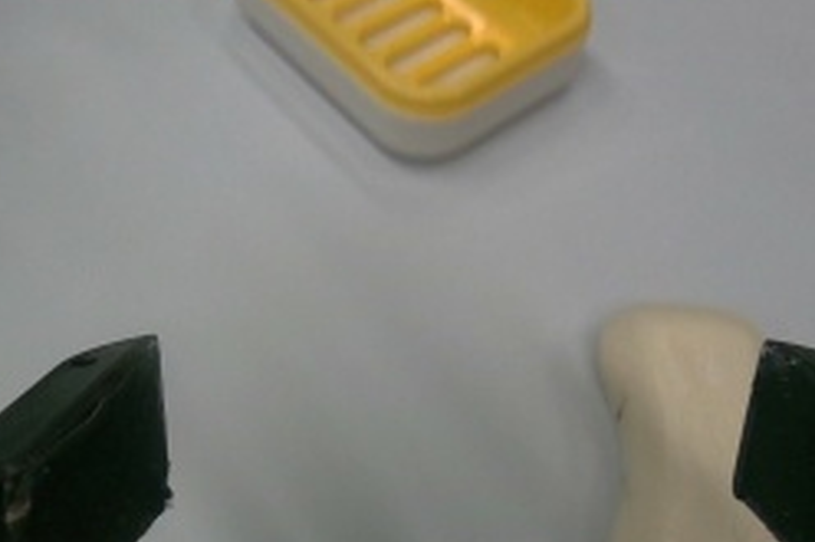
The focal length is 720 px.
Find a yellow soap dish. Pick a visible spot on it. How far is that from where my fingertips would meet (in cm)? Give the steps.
Where the fingertips would meet: at (435, 399), depth ≈ 11.2 cm
Yellow soap dish: at (432, 37), depth ≈ 28.3 cm
Forward = object depth - fingertip depth = 28.3 - 11.2 = 17.1 cm
Right of the fingertips ≈ 1.2 cm
Down from the fingertips ≈ -13.1 cm
Distance = √(forward² + right² + down²) = √(17.1² + 1.2² + (-13.1)²) = 21.6 cm
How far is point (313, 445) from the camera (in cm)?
21.4
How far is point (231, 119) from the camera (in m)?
0.273
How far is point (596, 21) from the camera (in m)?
0.304
